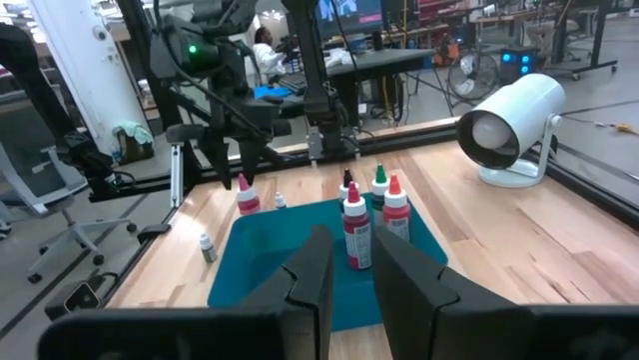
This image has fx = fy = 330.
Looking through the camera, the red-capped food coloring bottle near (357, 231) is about 16.0 in away.
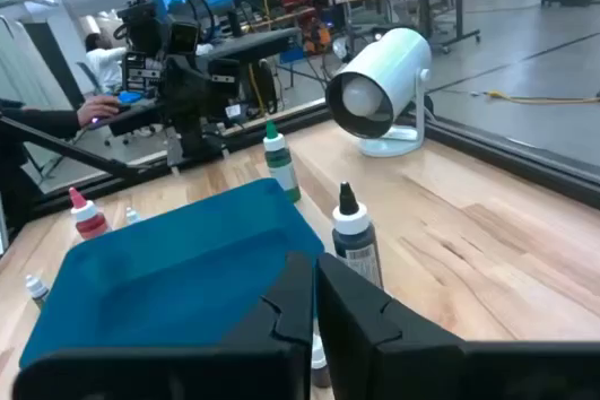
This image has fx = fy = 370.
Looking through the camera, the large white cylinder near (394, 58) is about 20.3 in away.
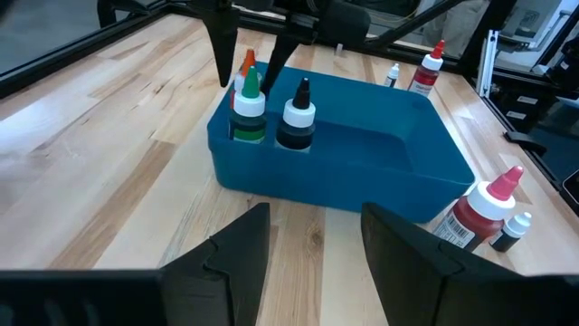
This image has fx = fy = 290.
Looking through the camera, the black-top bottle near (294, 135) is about 10.1 in away.
